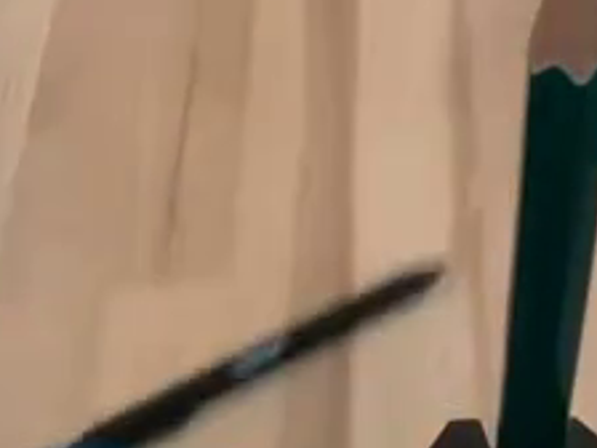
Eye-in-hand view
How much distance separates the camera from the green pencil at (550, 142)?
6.8 cm
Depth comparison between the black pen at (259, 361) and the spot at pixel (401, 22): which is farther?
the spot at pixel (401, 22)
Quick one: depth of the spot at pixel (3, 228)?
35.7 cm
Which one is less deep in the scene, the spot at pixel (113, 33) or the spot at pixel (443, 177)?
the spot at pixel (443, 177)
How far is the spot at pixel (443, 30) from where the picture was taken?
37.3 cm
